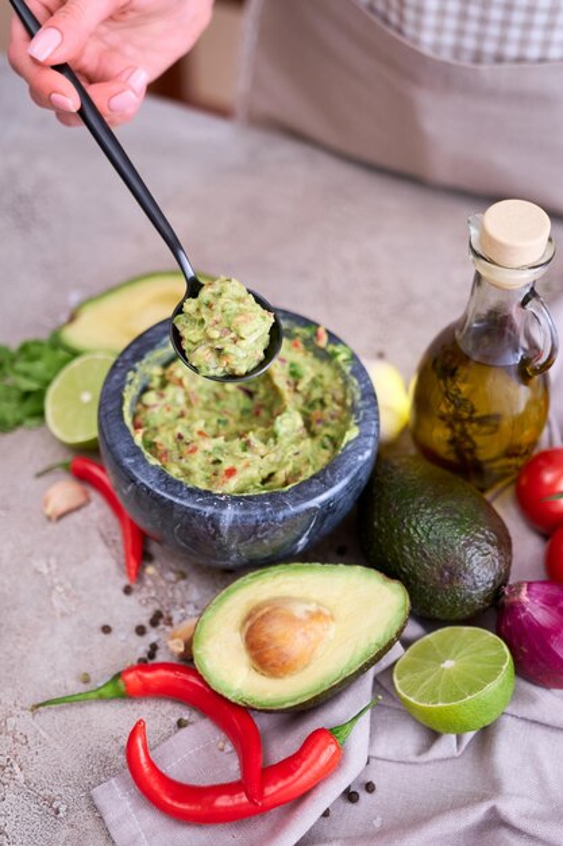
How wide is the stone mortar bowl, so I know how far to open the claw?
Roughly 5.2 inches.

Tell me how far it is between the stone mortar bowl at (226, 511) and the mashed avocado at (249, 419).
Roughly 3.4 inches.

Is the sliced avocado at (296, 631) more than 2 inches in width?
Yes.

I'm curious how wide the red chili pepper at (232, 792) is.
Roughly 0.7 inches.

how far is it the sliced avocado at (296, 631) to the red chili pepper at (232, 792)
Roughly 3.2 inches.

